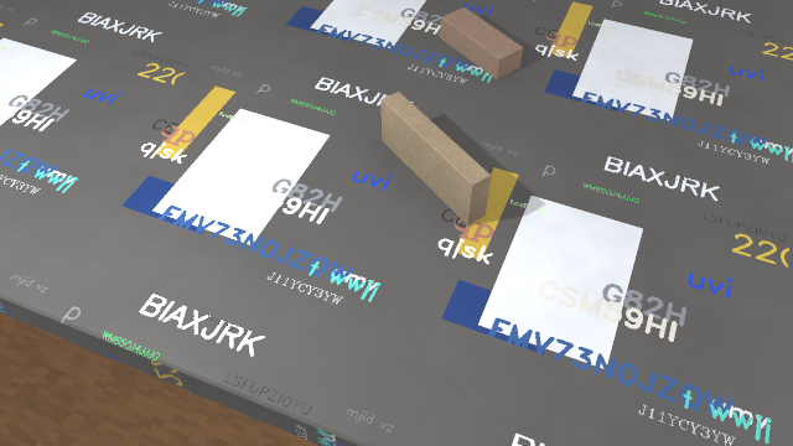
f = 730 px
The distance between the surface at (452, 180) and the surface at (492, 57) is 17.3 cm.
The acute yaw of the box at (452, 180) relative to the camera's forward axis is 36°.
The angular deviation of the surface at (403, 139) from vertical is 0°.
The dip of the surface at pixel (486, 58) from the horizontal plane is 89°.
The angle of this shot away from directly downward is 41°.
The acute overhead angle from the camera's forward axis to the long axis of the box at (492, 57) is 38°.
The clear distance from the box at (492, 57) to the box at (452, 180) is 11.5 cm.
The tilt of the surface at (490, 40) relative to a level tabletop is 0°.
